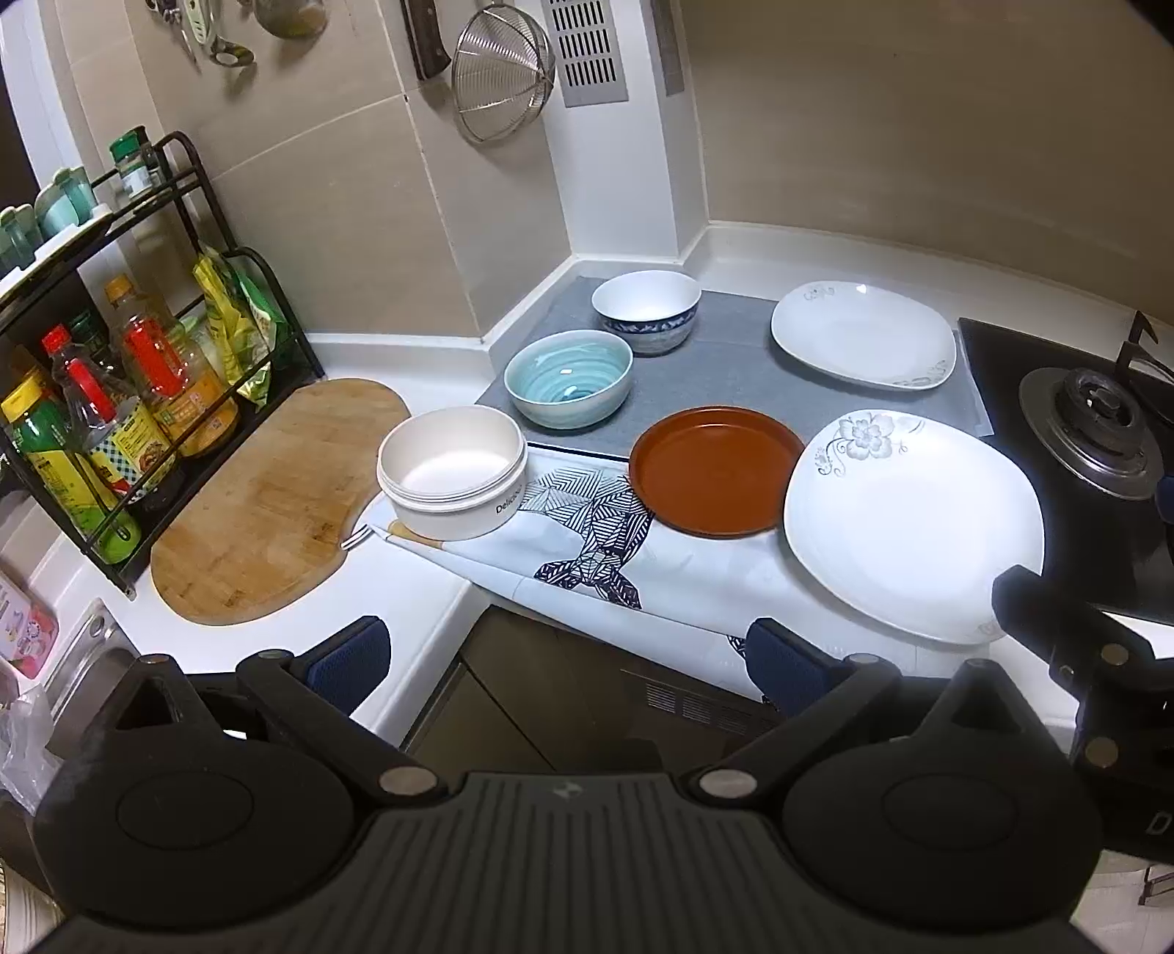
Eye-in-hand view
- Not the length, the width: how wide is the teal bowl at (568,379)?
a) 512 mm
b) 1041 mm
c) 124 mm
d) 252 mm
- c)
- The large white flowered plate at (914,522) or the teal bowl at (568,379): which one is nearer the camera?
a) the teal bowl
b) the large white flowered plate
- b)
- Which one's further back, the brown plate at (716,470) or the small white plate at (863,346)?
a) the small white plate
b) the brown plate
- a)
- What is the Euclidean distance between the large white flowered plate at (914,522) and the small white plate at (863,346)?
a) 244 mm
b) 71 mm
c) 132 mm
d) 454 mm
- a)
